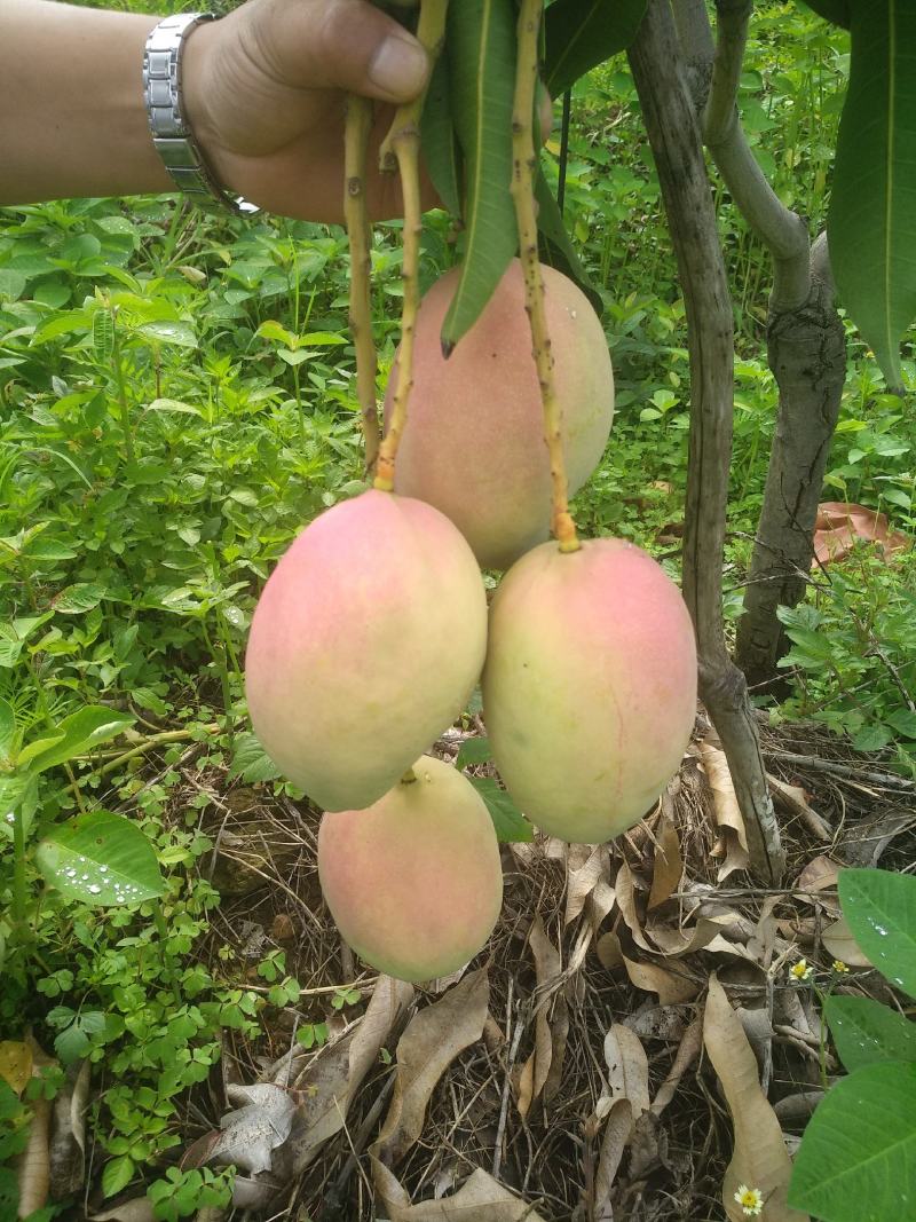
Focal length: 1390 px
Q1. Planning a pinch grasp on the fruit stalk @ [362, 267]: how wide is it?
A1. 0.8cm

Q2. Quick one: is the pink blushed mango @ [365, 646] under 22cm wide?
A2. Yes

